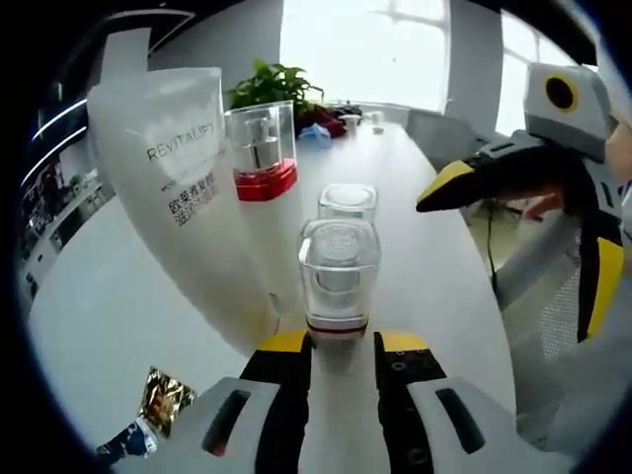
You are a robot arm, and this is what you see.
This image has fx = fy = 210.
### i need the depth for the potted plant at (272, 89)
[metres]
0.580 metres

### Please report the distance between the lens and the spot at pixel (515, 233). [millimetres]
1504 millimetres

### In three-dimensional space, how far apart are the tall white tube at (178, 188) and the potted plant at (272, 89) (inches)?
30.7 inches

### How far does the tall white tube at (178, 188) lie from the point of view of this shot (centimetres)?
4.8 centimetres

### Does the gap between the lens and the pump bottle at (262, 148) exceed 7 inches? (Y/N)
N

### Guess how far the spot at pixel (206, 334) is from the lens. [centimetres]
15.5 centimetres

